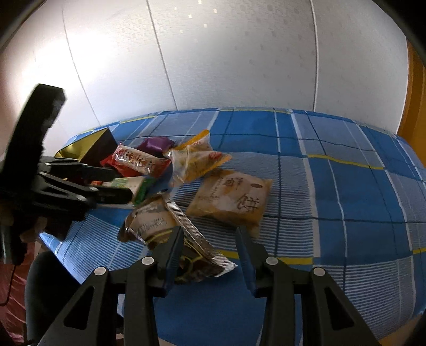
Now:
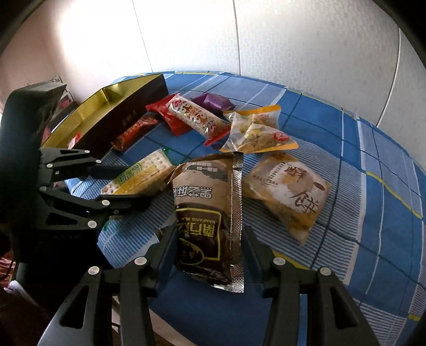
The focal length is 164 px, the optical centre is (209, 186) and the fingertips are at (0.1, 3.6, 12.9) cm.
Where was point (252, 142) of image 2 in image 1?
[193, 169]
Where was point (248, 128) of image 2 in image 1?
[186, 159]
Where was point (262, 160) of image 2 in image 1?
[204, 182]
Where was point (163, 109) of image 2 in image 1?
[112, 161]
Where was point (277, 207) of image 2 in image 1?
[223, 215]
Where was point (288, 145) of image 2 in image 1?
[222, 160]
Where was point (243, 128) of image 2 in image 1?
[182, 161]
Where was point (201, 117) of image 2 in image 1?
[142, 160]
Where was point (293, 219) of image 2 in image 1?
[241, 221]
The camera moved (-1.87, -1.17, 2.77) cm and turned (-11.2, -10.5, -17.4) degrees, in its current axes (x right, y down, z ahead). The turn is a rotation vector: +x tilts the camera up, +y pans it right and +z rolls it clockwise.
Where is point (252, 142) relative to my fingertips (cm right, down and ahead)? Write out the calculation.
Match in image 1: (193, 169)
Lens distortion: too large to triangulate
Depth by eye ≈ 15.7 cm
Right of the camera ≈ 4.3 cm
Down from the camera ≈ -4.4 cm
From the fingertips = (right, down, depth) − fingertips = (4.3, -4.4, 15.7) − (0.1, 3.6, 12.9) = (4.2, -8.0, 2.8) cm
Is that point where the fingertips would close? no
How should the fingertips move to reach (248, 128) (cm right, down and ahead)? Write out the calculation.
Match in image 1: (186, 159)
Lens distortion: too large to triangulate
Depth by eye ≈ 17.0 cm
Right of the camera ≈ 4.2 cm
Down from the camera ≈ -6.4 cm
From the fingertips = (right, down, depth) − fingertips = (4.2, -6.4, 17.0) − (0.1, 3.6, 12.9) = (4.1, -10.0, 4.1) cm
Is that point where the fingertips would close? no
